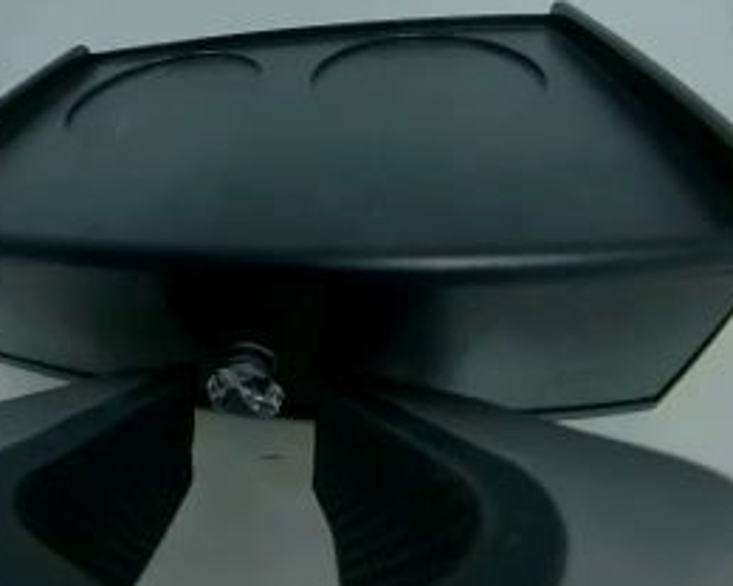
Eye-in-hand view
(1) Say how far the black tray near (331, 192) is from the spot at (359, 122). Answer "NOT_FOUND" if you can't see it.
Solution: Roughly 2.7 cm.
(2) Camera distance of the spot at (641, 291)?
Solution: Roughly 9.2 cm.
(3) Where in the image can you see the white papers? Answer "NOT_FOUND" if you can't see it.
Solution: NOT_FOUND
